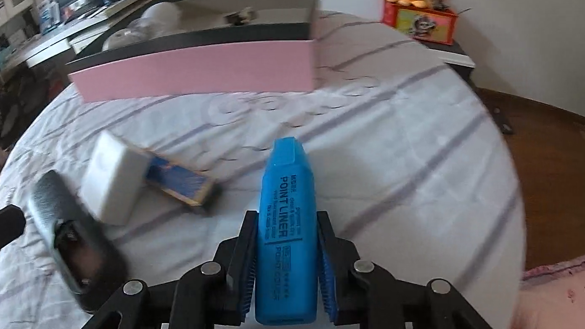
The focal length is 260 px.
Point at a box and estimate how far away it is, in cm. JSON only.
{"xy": [424, 24], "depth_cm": 89.7}
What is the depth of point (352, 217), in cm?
12.4
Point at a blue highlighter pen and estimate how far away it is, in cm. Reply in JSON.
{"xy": [286, 285], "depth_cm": 8.2}
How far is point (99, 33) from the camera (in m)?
0.771
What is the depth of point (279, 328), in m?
0.091
